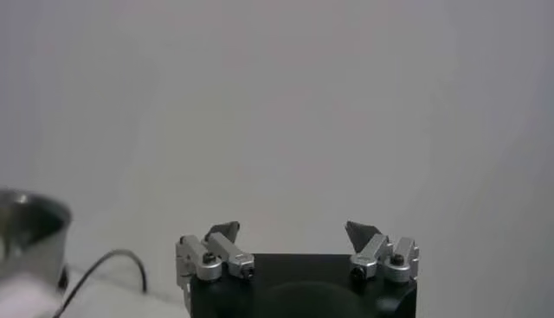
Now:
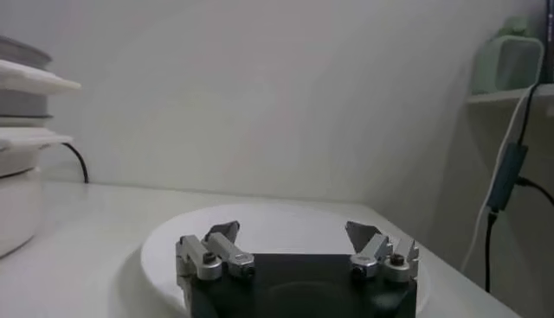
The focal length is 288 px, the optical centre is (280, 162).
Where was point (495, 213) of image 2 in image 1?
out of view
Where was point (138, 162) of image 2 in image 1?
hidden
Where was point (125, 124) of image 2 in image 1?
hidden
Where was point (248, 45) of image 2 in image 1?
[347, 169]
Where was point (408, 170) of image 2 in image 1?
out of view
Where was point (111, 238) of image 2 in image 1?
out of view
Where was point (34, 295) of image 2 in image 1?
out of view
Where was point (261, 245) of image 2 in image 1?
out of view
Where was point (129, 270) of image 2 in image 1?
out of view
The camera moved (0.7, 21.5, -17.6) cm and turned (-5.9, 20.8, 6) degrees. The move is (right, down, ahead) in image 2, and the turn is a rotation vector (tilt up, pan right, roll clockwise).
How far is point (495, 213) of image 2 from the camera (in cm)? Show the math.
Same point in image 1: out of view, so can't triangulate
Depth by eye: about 55.1 cm
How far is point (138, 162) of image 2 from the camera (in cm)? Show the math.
Same point in image 1: hidden, so can't triangulate
Depth by eye: about 63.2 cm
